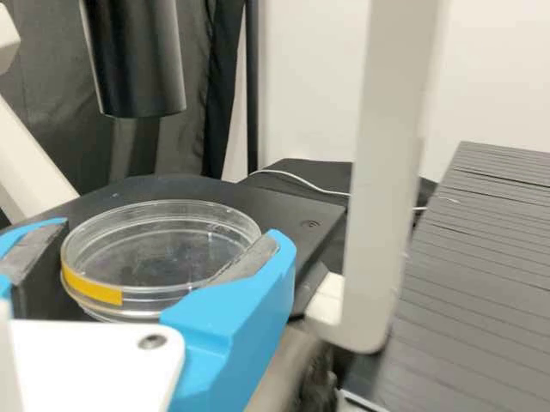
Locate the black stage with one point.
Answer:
(296, 209)

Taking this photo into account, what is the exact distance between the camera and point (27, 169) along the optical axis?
276 mm

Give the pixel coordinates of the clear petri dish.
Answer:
(168, 208)
